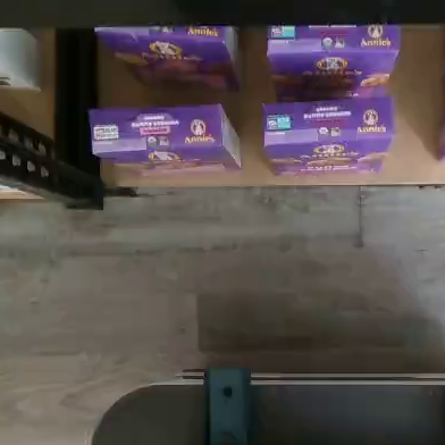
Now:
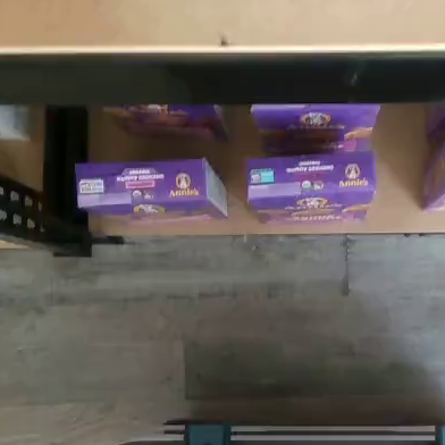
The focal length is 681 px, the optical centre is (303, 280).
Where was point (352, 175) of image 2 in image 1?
[370, 121]
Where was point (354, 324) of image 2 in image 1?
[368, 276]
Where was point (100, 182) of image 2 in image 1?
[114, 128]
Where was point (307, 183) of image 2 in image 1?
[324, 129]
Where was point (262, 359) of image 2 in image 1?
[276, 311]
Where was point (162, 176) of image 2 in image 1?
[177, 122]
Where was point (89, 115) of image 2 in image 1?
[99, 65]
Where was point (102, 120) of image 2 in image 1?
[114, 69]
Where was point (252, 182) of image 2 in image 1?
[269, 128]
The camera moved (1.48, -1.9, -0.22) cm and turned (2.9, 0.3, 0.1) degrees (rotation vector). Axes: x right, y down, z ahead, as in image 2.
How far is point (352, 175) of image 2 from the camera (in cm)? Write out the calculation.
In image 1: (370, 121)
Lens distortion: small
With the camera's turn undone = (370, 121) rotated by (-2.9, -0.3, -0.1) degrees = (365, 157)
Disparity in y = 157 - 175 = -18 px
Pixels from centre = 157 - 280 = -123 px
Depth = (focal length * move down - pixels from centre * move ahead) / disparity = (681 * (-1.9) - (-123) * (-0.22)) / (-18) = (-1293.9 - 27.06) / (-18) = -1320.96 / (-18) = 73.4 cm
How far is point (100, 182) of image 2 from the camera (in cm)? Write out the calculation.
In image 1: (114, 128)
Lens distortion: small
With the camera's turn undone = (114, 128) rotated by (-2.9, -0.3, -0.1) degrees = (112, 164)
Disparity in y = 164 - 182 = -18 px
Pixels from centre = 164 - 280 = -116 px
Depth = (focal length * move down - pixels from centre * move ahead) / disparity = (681 * (-1.9) - (-116) * (-0.22)) / (-18) = (-1293.9 - 25.52) / (-18) = -1319.42 / (-18) = 73.3 cm
